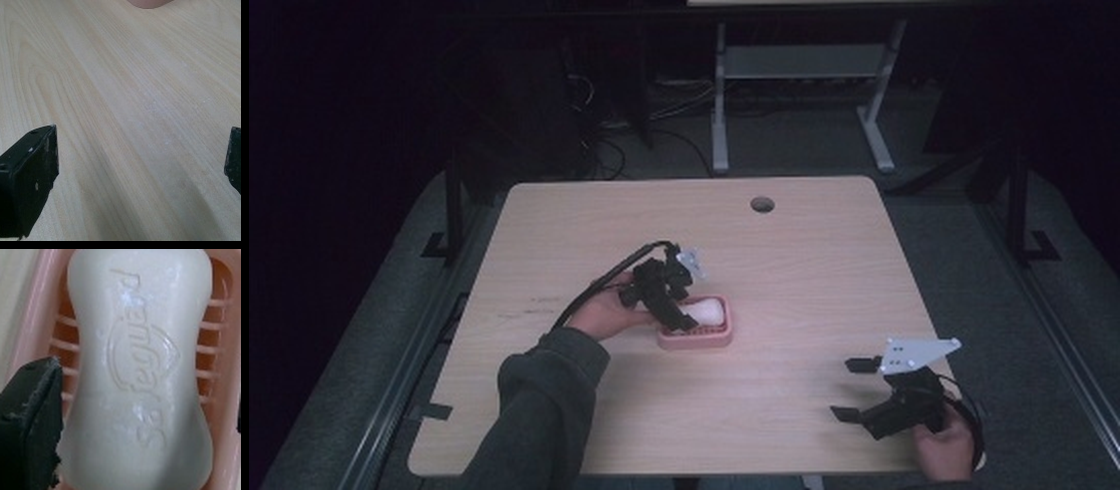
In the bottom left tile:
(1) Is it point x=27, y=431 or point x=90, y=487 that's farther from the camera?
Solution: Point x=90, y=487 is the farther one.
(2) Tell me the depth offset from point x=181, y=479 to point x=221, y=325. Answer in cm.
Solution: Looks like 2.8cm.
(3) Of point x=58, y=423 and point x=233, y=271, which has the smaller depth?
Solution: Point x=58, y=423 is closer.
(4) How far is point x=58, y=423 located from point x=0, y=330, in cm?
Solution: About 7.4cm.
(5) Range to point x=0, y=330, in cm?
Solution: The depth is 16.4cm.
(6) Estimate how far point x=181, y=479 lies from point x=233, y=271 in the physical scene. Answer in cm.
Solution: 8.0cm or so.
